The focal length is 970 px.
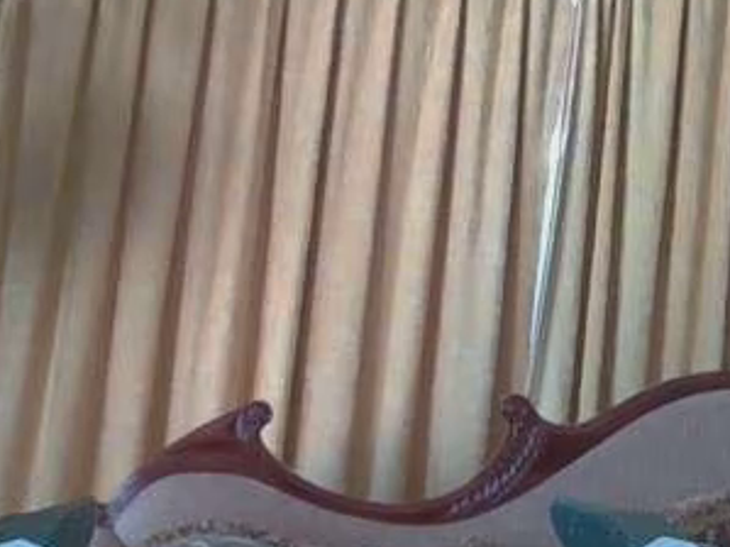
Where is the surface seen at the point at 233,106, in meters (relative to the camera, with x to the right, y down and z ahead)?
(-0.371, -0.467, 2.676)

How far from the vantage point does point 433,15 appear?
8.971ft

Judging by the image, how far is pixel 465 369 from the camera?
2.628 m

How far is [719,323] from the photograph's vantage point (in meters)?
2.743

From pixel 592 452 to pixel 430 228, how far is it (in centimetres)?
81.6

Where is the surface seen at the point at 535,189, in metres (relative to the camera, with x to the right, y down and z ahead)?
(0.463, -0.230, 2.700)

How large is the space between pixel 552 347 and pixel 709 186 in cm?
64.2

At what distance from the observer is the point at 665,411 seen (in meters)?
2.132

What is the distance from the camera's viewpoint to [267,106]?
2685mm

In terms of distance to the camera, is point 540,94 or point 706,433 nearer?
point 706,433

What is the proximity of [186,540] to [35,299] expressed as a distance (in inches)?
43.03

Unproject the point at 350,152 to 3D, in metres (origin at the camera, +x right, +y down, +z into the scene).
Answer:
(-0.045, -0.334, 2.678)

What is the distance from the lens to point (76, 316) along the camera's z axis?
2608 millimetres

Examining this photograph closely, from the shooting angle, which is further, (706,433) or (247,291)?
(247,291)

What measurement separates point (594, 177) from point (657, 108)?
0.270 m

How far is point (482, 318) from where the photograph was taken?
103.92 inches

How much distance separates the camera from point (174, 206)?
8.684 feet

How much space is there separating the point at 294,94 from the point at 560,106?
28.99 inches

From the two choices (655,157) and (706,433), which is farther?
(655,157)

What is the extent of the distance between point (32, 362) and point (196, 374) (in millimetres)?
458

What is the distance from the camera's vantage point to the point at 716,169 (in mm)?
2778
